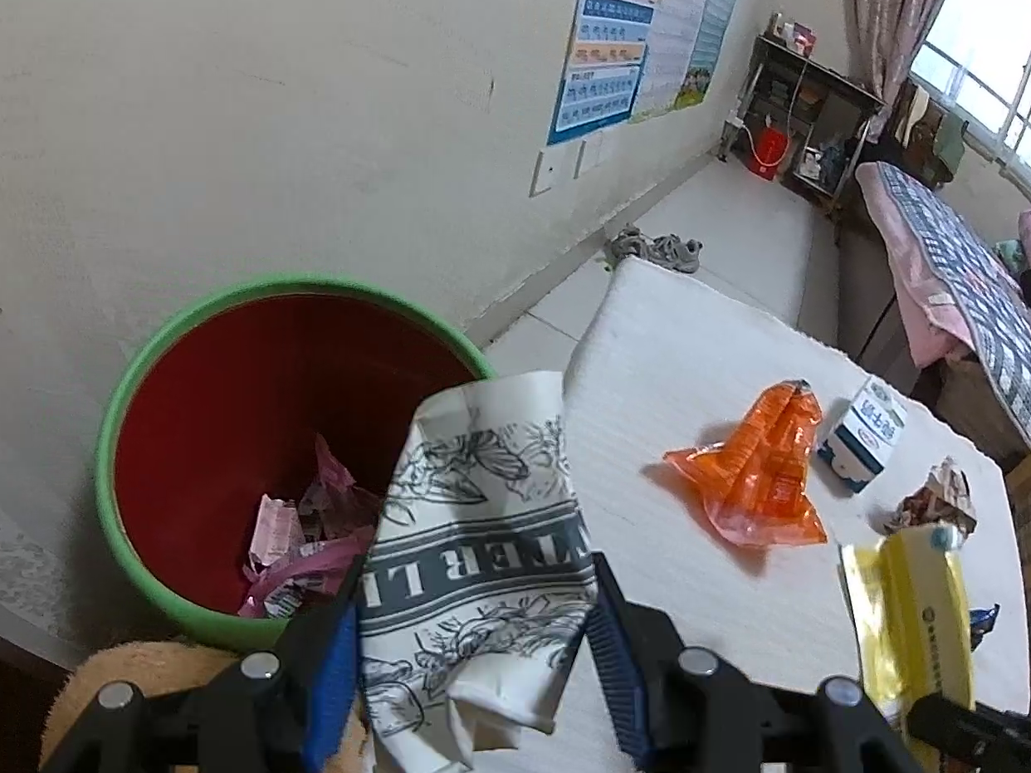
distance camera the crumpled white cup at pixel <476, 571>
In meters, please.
0.102
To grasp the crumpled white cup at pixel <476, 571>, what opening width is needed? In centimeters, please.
4.9
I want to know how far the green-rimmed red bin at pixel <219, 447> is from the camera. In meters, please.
0.370
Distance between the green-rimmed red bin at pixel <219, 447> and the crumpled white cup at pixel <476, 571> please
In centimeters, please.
33.9
